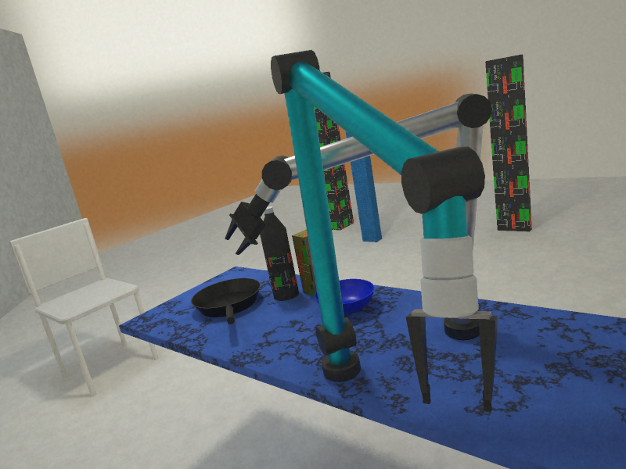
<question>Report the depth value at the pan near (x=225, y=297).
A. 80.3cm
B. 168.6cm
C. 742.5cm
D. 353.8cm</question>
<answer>B.</answer>
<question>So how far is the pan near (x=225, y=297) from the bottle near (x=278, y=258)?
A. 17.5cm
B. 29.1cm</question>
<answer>B.</answer>
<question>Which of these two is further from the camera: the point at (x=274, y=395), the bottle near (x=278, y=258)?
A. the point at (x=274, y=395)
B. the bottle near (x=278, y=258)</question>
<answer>A.</answer>
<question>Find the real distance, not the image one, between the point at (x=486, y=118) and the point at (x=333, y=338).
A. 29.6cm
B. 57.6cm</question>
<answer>B.</answer>
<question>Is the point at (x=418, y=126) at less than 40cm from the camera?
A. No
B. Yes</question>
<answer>A.</answer>
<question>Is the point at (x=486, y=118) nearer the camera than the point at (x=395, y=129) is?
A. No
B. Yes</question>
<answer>A.</answer>
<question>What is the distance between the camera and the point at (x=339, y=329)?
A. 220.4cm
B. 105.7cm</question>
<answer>B.</answer>
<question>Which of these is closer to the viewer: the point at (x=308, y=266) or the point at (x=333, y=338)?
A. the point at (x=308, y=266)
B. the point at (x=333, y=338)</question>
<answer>B.</answer>
